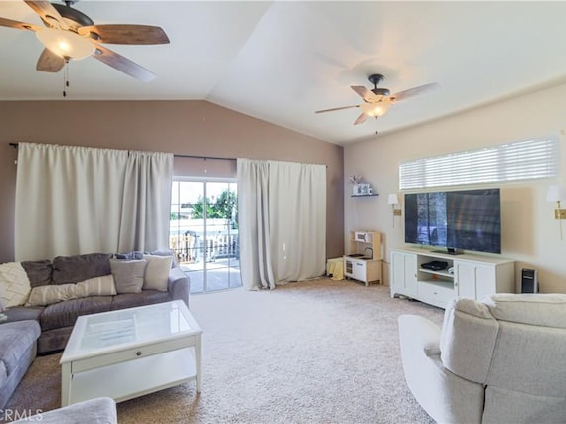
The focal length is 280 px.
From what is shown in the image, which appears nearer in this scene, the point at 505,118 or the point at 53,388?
the point at 53,388

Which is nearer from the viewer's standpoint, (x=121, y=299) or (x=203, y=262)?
(x=121, y=299)

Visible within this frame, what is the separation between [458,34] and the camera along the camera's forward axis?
244cm

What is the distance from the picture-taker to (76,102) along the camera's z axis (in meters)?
3.83

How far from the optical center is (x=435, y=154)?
434cm

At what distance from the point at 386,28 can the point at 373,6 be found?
0.28 meters

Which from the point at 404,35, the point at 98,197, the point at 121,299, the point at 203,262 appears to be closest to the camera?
the point at 404,35

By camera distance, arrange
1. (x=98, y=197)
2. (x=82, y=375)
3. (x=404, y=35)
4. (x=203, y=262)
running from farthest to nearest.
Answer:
(x=203, y=262) > (x=98, y=197) > (x=404, y=35) > (x=82, y=375)

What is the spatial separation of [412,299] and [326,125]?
3137 mm

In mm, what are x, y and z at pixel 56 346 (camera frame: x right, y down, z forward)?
(-2123, 1258, 2685)

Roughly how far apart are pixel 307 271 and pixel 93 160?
12.7ft

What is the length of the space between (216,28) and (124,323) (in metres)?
2.71

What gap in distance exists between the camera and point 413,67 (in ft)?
9.73

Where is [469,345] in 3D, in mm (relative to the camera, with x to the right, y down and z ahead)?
(834, 597, 1268)

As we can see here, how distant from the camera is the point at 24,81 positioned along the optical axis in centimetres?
311

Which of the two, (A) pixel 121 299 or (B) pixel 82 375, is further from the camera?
(A) pixel 121 299

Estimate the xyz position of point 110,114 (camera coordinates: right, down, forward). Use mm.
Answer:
(-2419, -1371, 4026)

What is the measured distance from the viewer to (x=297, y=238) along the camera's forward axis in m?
5.35

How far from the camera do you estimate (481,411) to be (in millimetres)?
1331

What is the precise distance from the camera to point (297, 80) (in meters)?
3.54

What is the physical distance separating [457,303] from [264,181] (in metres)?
3.99

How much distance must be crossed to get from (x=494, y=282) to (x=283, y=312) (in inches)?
98.9

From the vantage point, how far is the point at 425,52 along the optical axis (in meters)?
2.71
